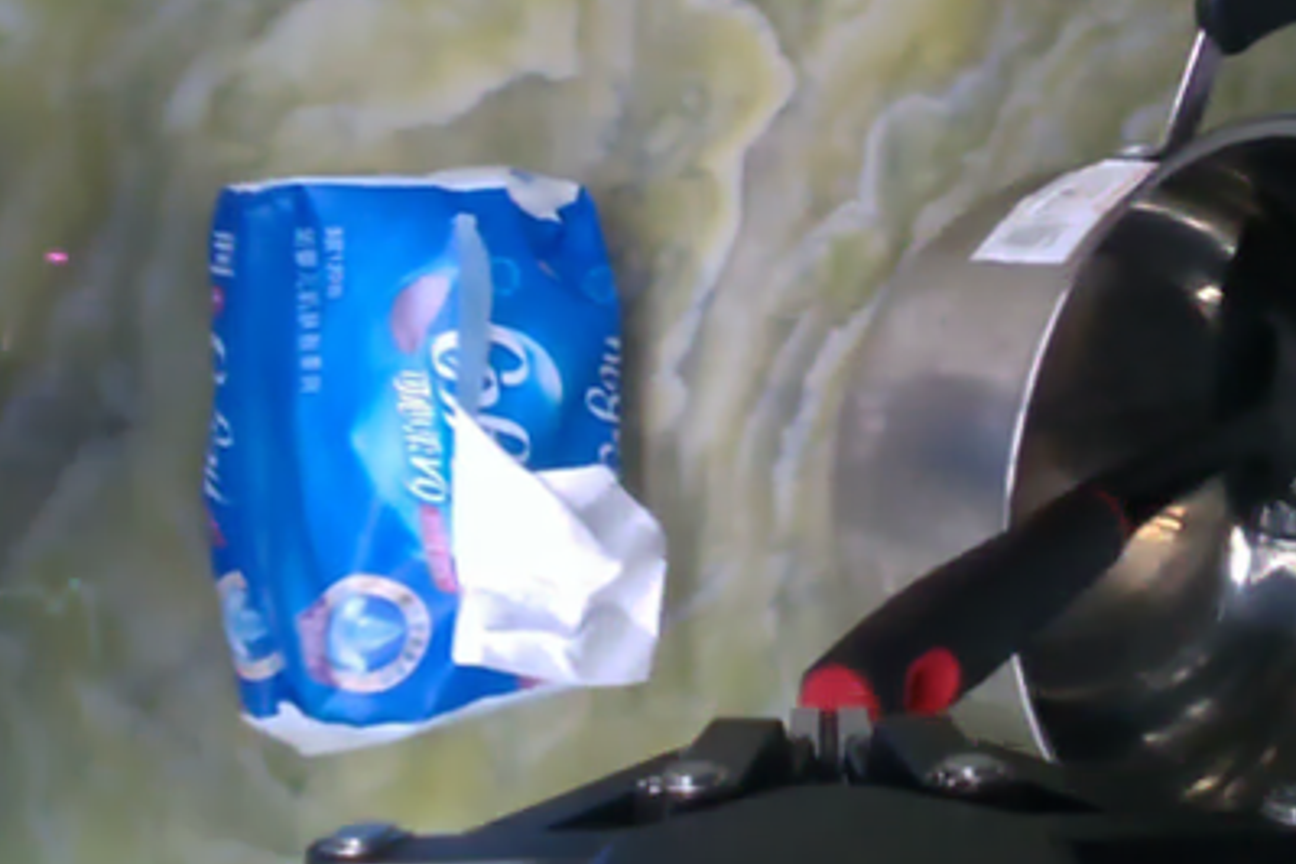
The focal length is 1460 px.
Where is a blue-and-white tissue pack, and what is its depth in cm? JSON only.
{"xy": [440, 553], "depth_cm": 38.1}
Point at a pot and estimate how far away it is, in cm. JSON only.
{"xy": [1278, 657], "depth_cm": 53.7}
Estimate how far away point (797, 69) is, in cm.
48.6
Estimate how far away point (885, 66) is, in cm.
50.6
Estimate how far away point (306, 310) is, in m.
0.366
